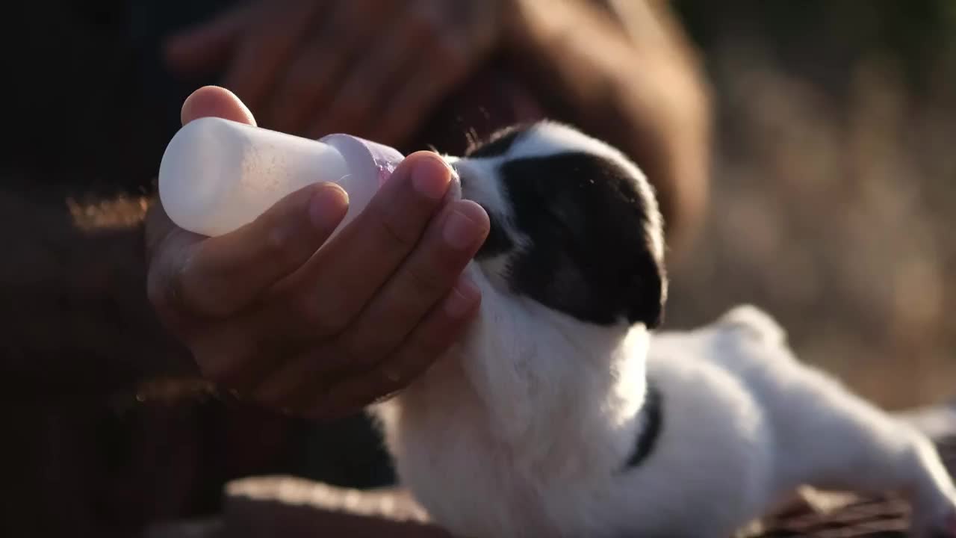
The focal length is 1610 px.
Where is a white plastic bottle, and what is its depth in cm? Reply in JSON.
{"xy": [260, 171], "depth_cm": 49.6}
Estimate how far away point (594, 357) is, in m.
0.574
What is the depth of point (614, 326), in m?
0.575
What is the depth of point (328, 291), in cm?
52.7
